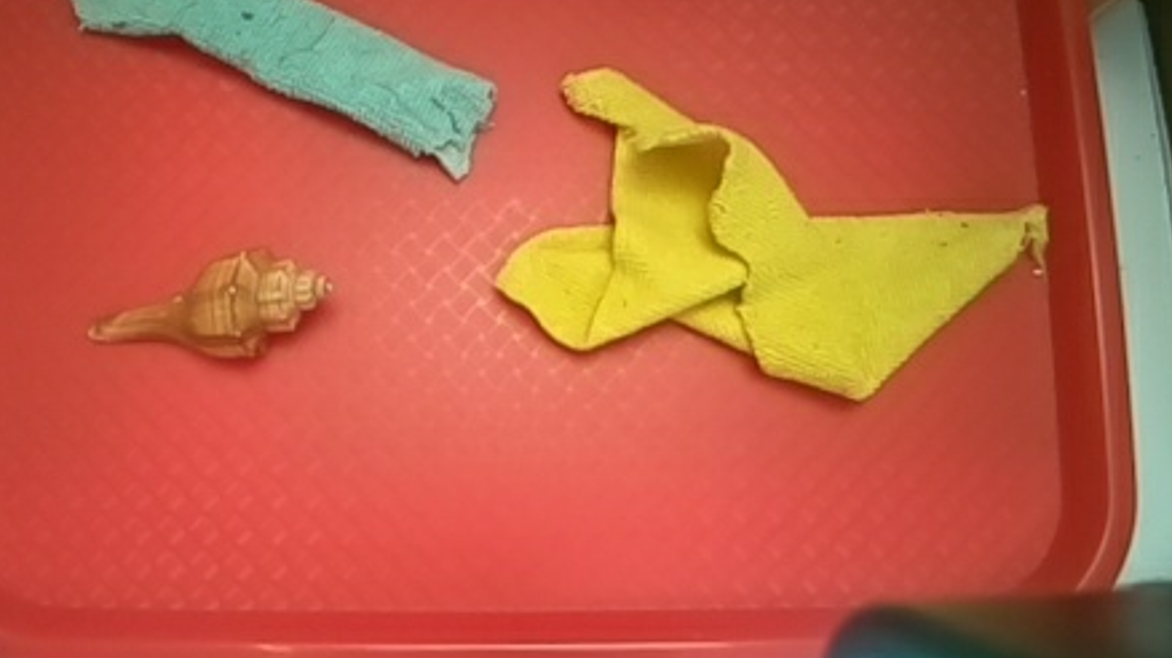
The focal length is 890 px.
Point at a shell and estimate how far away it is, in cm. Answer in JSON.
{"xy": [228, 308], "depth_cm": 27.8}
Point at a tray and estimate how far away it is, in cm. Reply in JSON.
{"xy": [485, 530], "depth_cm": 29.5}
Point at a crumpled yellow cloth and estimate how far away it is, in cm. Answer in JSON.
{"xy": [755, 252], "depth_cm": 28.2}
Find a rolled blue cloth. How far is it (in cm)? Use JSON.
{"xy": [274, 36], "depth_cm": 30.0}
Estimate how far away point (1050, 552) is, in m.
0.298
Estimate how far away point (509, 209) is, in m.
0.308
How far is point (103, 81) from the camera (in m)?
0.311
